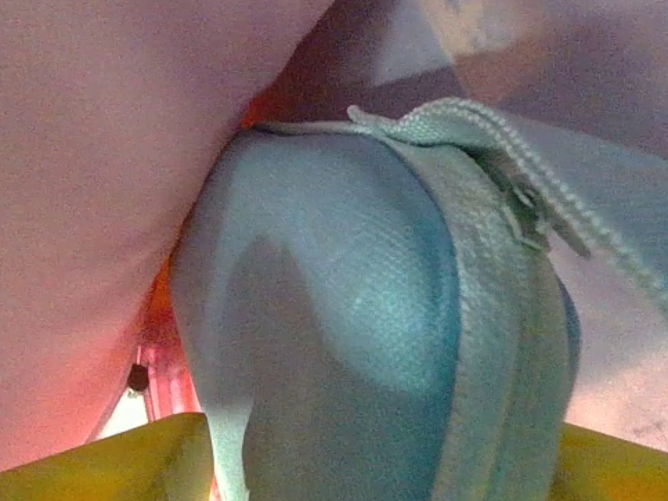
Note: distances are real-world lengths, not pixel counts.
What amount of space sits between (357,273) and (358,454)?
0.073 feet

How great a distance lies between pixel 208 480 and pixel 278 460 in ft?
0.068

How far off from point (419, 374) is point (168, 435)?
4.3 centimetres

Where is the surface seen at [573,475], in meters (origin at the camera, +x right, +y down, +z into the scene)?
(0.030, 0.028, 0.068)

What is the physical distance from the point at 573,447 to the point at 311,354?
39 millimetres

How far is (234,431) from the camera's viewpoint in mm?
95

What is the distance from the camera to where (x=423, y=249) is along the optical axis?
0.064 meters

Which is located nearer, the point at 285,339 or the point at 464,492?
the point at 464,492

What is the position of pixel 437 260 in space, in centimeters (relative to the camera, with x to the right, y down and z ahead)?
(1.2, 0.1, 6.3)

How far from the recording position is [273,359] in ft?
0.276

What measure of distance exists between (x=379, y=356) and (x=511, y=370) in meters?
0.015

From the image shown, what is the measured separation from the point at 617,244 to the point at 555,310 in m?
0.012

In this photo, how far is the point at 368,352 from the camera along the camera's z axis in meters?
0.066

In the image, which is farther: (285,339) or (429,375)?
(285,339)

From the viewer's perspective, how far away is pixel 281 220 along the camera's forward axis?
0.285 feet

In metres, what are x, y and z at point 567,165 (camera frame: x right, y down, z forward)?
(0.027, -0.010, 0.062)

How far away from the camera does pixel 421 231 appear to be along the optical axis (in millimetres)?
66

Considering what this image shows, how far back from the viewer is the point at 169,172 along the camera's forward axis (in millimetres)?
105

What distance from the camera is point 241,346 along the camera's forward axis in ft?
0.308

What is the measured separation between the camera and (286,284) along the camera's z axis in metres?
0.083
